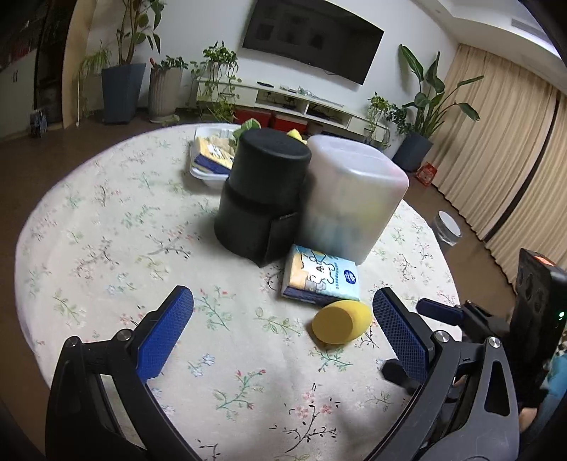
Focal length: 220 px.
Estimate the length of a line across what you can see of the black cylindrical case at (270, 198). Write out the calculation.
Real span ~ 7.7 cm
Edges: (223, 186), (301, 206)
Span in the image = sqrt((301 - 223)**2 + (206 - 186)**2) = 81 px
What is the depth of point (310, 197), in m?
0.208
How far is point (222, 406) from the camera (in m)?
0.112
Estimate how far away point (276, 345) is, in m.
0.162
